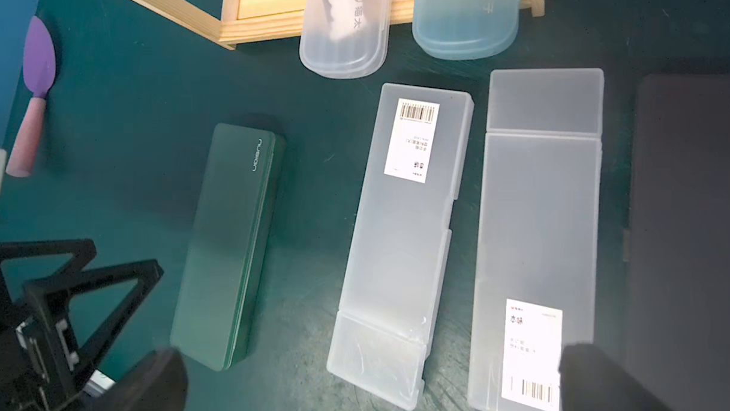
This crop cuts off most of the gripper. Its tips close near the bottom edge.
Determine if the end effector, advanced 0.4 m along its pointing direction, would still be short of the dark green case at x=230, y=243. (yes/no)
No
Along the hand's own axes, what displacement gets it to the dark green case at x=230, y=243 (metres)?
Left: 0.12 m / down: 0.15 m / forward: 0.23 m
